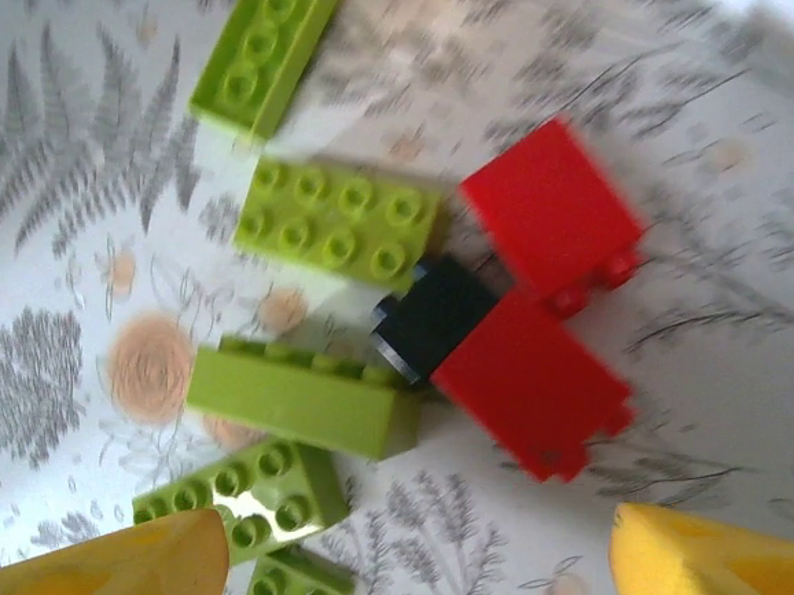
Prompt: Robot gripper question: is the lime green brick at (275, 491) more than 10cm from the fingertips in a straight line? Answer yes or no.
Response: No

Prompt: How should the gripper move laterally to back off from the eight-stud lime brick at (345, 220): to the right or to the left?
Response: right

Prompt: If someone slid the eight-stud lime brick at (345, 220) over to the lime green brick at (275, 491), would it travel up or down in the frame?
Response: down

